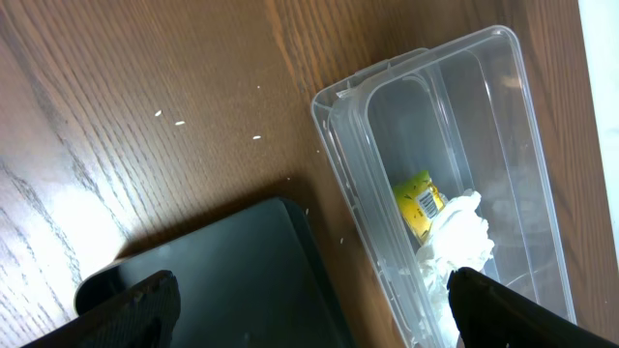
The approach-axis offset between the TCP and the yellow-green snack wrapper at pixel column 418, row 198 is 0.197 m.
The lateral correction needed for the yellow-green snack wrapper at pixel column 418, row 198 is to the right.
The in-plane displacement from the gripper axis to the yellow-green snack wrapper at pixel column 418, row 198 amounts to 0.105 m to the right and 0.085 m down.
